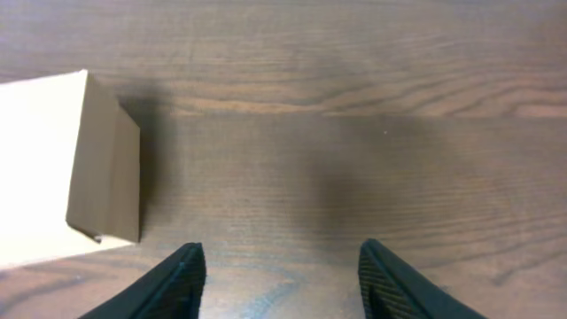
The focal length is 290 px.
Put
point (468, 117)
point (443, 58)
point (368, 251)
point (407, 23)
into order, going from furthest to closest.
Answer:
point (407, 23) → point (443, 58) → point (468, 117) → point (368, 251)

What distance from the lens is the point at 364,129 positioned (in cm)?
32.5

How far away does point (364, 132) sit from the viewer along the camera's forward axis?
1.061 feet

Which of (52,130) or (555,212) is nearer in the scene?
(52,130)

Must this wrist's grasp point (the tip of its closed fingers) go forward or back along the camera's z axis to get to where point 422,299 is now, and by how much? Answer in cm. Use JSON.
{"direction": "back", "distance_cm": 3.7}

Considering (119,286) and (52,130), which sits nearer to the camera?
(52,130)

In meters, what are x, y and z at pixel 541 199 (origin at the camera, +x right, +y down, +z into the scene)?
(0.263, 0.042, 0.287)

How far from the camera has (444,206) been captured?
28.6cm

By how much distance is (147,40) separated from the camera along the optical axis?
391 millimetres

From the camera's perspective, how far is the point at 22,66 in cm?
37.6

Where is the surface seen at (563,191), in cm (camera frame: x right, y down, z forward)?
(28.7, 3.4, 29.0)

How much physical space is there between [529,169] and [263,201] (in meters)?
0.281

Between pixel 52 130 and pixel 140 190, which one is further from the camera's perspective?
pixel 140 190

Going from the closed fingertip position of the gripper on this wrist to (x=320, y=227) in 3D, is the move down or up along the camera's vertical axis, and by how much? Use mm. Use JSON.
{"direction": "down", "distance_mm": 33}

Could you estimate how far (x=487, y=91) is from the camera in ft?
1.124

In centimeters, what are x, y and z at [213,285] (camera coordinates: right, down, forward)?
(-6.2, 11.6, 26.1)

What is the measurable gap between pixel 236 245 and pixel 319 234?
0.262 ft

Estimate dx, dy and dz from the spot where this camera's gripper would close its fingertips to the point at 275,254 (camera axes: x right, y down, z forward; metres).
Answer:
(-0.004, 0.056, 0.177)

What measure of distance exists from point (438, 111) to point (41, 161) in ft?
1.256

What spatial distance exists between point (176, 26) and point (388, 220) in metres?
0.372

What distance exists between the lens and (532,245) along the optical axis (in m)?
0.269

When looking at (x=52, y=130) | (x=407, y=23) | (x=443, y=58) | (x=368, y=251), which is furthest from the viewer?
(x=407, y=23)

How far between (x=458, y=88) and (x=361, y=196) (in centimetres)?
18.9

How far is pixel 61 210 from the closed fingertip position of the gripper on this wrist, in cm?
17.2

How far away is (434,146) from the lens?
31.4 cm

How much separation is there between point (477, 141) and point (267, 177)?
0.774 ft

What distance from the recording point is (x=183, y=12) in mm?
411
